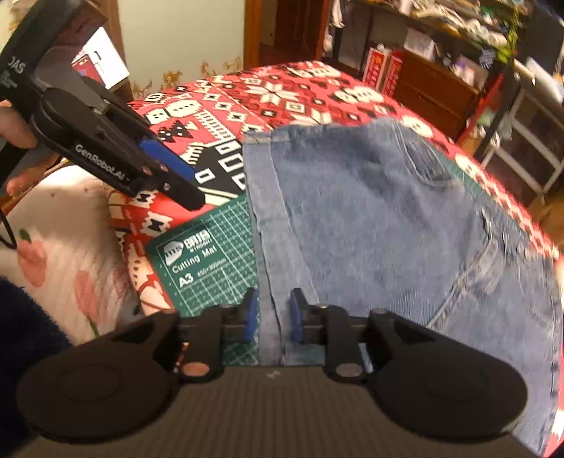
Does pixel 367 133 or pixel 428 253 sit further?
pixel 367 133

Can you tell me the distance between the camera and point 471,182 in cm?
33.6

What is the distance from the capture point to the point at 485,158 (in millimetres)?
1144

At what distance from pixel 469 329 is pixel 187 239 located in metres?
0.28

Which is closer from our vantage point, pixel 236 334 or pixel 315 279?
pixel 236 334

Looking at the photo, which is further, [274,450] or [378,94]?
[378,94]

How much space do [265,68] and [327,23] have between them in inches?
50.06

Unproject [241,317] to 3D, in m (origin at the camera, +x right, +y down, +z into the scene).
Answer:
(-0.011, 0.033, 0.094)

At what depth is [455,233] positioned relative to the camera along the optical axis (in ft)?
0.80

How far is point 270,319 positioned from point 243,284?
0.05m

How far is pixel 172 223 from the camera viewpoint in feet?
0.80

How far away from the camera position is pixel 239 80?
462 millimetres

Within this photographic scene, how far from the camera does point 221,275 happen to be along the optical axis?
214mm

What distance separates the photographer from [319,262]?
0.22 meters

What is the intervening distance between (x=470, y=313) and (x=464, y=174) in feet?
0.89

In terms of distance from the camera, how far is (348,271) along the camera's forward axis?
0.22m

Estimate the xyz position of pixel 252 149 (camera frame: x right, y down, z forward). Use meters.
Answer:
(-0.023, -0.096, 0.307)

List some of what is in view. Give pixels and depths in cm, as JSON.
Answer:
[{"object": "shorts", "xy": [388, 218], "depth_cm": 24.9}]
